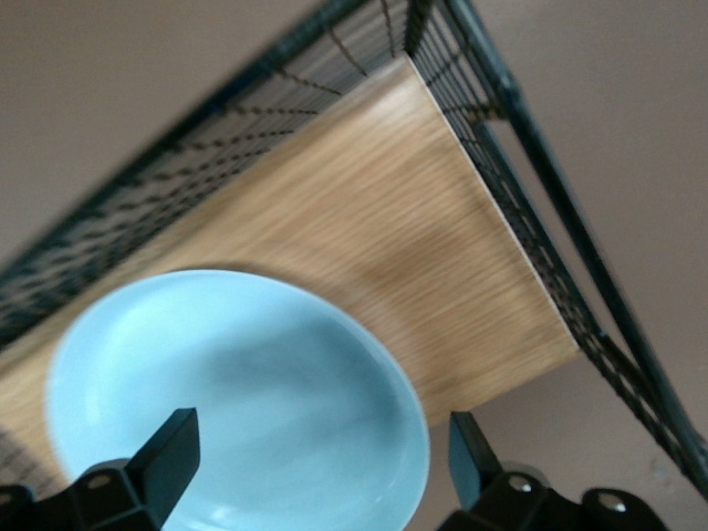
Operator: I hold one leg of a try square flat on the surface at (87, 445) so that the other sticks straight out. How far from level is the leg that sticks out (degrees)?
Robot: 63 degrees
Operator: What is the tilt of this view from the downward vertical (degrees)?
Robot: 19 degrees
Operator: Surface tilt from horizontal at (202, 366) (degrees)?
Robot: 0 degrees
